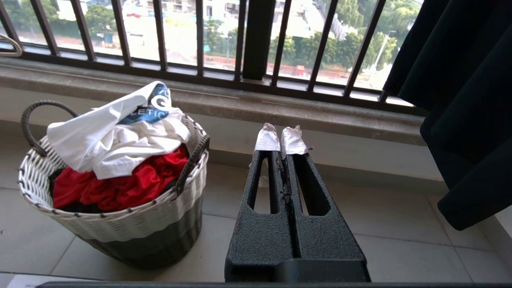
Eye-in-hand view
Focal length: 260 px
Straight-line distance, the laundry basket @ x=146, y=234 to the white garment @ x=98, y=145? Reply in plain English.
The distance is about 20.7 cm.

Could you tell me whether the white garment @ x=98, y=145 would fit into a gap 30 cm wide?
yes

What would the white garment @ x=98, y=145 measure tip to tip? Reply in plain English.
I'd say 25.9 cm.

